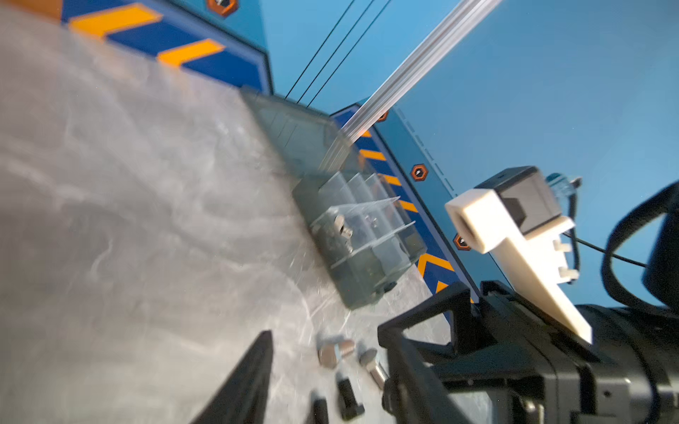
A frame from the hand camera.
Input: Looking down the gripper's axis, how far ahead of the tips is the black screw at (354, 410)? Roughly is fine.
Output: Something like 3 in.
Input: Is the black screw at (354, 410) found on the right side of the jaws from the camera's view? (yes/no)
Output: yes
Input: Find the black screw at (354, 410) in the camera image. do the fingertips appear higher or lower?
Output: The fingertips are higher in the camera image.
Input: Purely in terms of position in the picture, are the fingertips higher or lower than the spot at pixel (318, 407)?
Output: In the picture, the fingertips appear higher than the spot at pixel (318, 407).
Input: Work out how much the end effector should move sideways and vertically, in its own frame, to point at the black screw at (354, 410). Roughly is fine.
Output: It's 1 in right and 8 in down in the gripper's frame.
